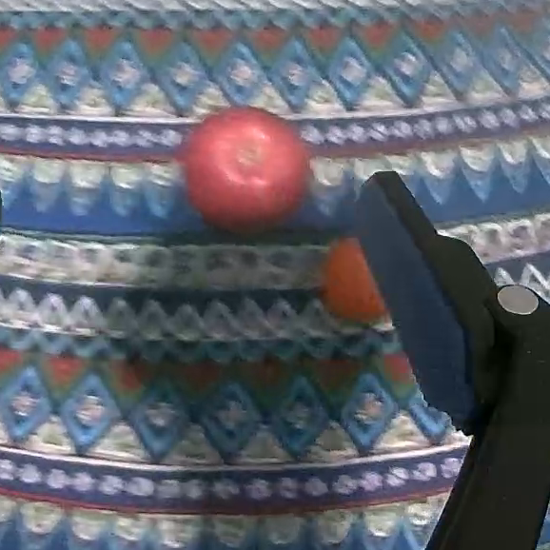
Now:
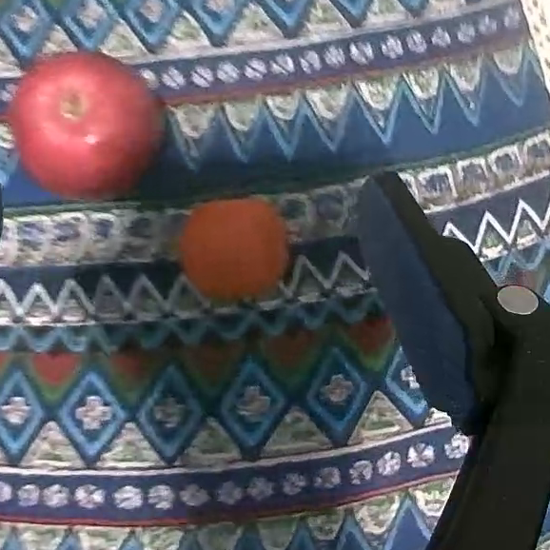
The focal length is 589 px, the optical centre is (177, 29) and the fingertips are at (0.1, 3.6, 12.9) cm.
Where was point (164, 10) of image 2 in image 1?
[305, 76]
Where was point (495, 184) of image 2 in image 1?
out of view
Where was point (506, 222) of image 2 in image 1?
out of view
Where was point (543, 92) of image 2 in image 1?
out of view
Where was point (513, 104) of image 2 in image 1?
out of view
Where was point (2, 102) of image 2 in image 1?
[160, 144]
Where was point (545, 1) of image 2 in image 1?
out of view
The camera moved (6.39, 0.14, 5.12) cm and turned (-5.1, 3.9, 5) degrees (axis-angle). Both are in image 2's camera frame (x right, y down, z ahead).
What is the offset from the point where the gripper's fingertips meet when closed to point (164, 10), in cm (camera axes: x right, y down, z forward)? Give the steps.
In image 1: (305, 76)
Lens distortion: small
Corrected for the turn = (305, 76) rotated by (5.1, -3.9, -5) degrees = (265, 14)
Parallax in x = 265 - 164 = 101 px
Pixels from centre = 265 - 177 = 88 px
Depth = (focal length * move right - pixels from centre * move ahead) / parallax = (589 * 6.39 - 88 * 5.12) / 101 = (3763.71 - 450.56) / 101 = 3313.15 / 101 = 32.8 cm
Right of the camera = (x - centre x) * depth / focal length = (164 - 177) * 32.8 / 589 = -0.7 cm
Down from the camera = (y - centre y) * depth / focal length = (10 - 29) * 32.8 / 589 = -1.1 cm
From the fingertips = (right, down, depth) - fingertips = (-0.7, -1.1, 32.8) - (0.1, 3.6, 12.9) = (-0.8, -4.7, 19.9) cm
Between the fingers? no
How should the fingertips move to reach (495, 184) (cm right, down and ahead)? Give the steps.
In image 1: out of view, so can't triangulate
Depth: about 24.3 cm
Right of the camera: about 15.1 cm
Down from the camera: about 7.3 cm
From the fingertips = (right, down, depth) - fingertips = (15.1, 7.3, 24.3) - (0.1, 3.6, 12.9) = (15.0, 3.7, 11.4) cm
Between the fingers? no
